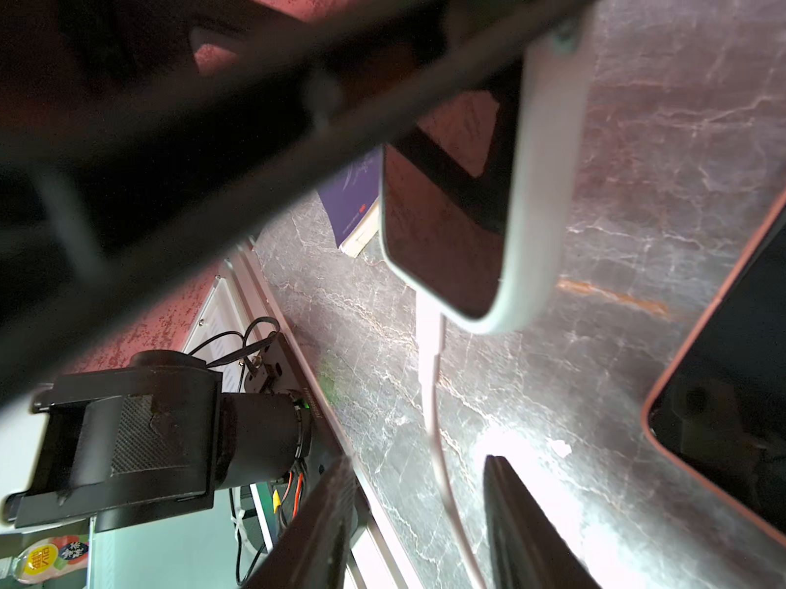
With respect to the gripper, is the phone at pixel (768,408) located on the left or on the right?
Right

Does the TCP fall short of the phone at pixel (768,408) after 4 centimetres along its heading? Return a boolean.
False

